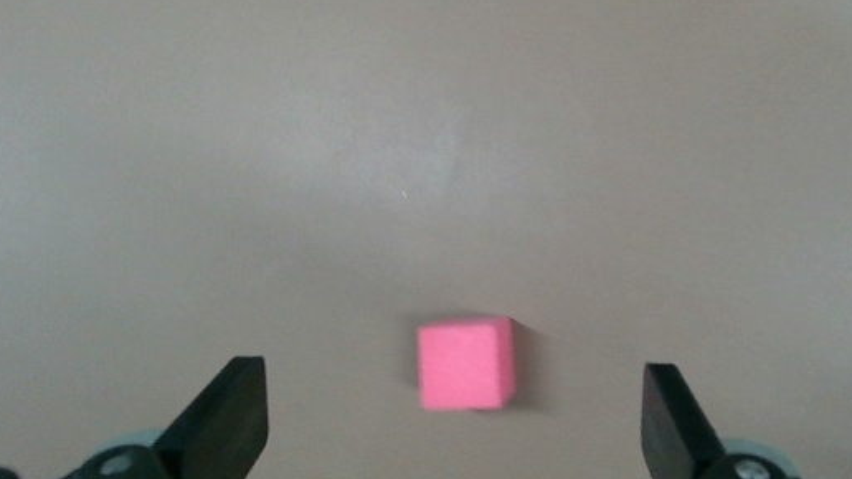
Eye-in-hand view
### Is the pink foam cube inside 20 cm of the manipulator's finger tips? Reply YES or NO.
NO

